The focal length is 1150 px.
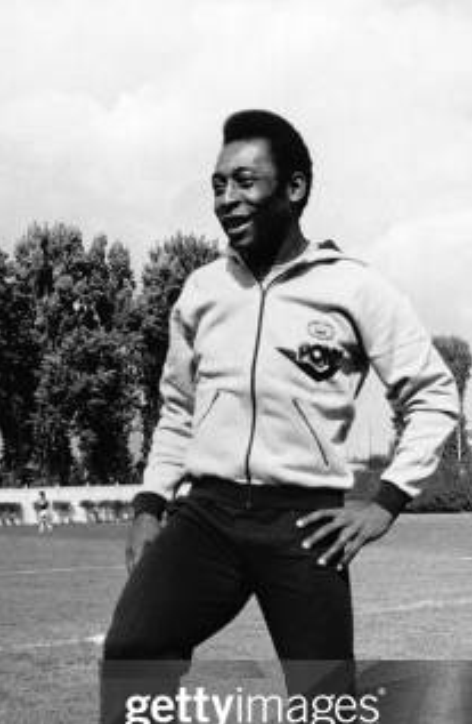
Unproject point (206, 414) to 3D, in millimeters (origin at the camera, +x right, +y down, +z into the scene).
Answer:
(-89, 158, 3475)

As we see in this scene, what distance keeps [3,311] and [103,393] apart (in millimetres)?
6606

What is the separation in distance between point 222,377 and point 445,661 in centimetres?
595

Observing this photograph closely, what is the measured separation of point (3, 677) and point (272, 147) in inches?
240

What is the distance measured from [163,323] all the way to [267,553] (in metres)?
57.0

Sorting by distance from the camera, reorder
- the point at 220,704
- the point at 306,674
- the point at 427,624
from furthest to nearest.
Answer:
the point at 427,624 → the point at 220,704 → the point at 306,674

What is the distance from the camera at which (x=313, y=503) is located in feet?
10.9

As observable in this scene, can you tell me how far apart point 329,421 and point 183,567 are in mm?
603

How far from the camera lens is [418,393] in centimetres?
336

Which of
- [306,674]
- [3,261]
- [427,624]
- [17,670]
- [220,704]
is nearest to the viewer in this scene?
[306,674]

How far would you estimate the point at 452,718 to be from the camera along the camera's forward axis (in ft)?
22.3

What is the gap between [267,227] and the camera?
3423 mm

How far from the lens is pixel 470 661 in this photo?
8.76 m

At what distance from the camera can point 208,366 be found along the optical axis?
347 cm

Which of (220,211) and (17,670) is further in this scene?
(17,670)

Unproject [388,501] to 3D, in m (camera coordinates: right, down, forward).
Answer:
(0.44, 0.40, 3.33)

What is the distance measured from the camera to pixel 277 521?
129 inches

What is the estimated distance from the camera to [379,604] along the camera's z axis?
42.8 ft

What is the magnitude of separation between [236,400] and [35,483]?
5797 cm

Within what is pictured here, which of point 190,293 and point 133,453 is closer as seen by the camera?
point 190,293

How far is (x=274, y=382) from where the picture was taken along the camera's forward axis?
132 inches

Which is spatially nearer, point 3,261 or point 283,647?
point 283,647

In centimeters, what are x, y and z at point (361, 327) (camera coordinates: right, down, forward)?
(36, -10, 338)
